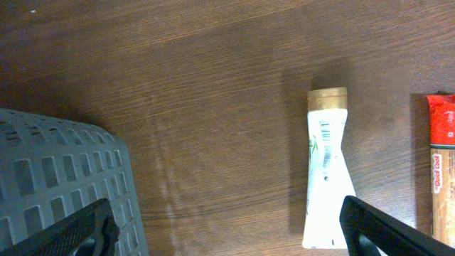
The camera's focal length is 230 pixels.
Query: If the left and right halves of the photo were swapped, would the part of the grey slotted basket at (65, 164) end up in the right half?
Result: Yes.
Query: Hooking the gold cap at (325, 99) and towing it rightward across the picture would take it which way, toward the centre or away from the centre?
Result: Away from the centre.
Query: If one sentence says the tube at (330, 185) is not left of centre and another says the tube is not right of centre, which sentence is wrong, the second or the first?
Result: The second.
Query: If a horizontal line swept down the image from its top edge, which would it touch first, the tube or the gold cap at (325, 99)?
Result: The gold cap.
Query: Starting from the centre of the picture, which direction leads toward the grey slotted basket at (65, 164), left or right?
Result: Left.
